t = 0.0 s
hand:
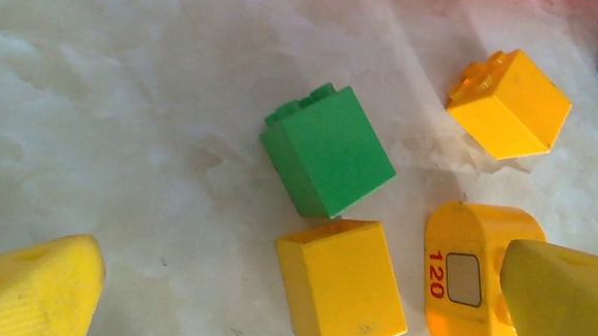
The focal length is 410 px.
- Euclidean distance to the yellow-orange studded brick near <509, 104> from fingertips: 5.1 inches
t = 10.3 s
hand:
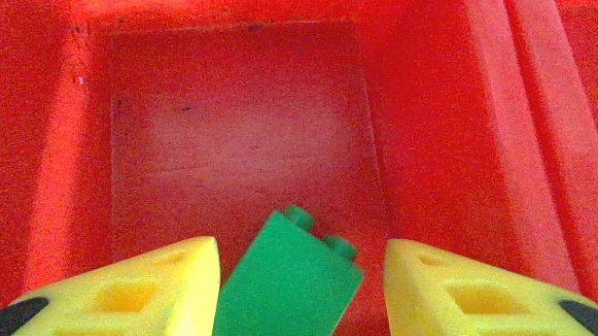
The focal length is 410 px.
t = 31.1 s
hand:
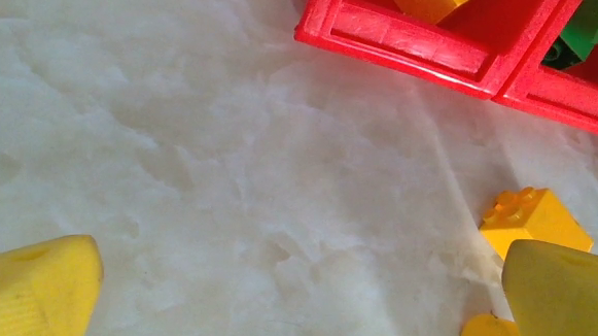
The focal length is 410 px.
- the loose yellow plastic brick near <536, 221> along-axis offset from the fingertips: 3.7 inches
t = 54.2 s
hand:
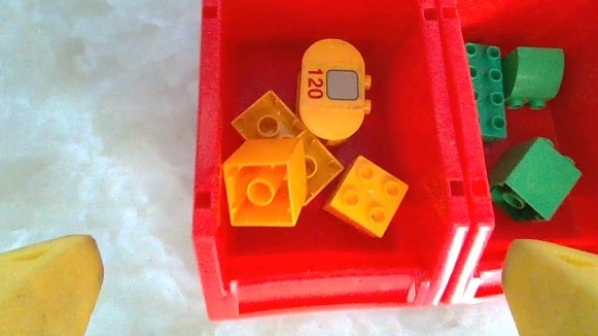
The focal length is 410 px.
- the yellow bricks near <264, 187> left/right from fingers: left: 0.7 inches
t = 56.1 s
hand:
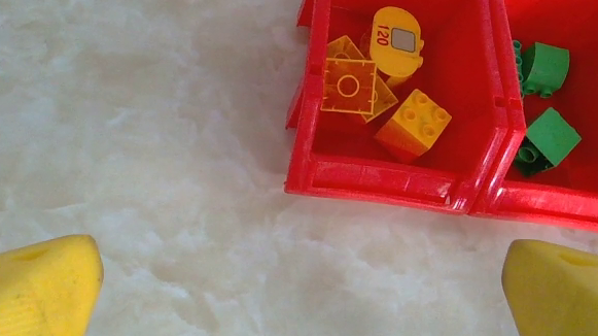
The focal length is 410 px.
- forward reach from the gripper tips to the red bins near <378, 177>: 5.3 inches
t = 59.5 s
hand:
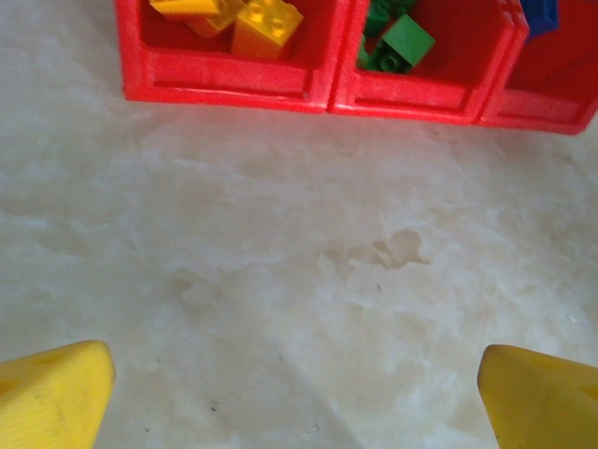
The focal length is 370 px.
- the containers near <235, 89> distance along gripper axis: 6.2 inches
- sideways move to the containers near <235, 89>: left: 1.4 inches
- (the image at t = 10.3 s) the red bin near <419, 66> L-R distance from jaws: right: 1.3 inches
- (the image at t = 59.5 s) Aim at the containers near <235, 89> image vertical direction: up
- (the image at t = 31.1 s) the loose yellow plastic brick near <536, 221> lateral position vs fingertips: right: 4.8 inches
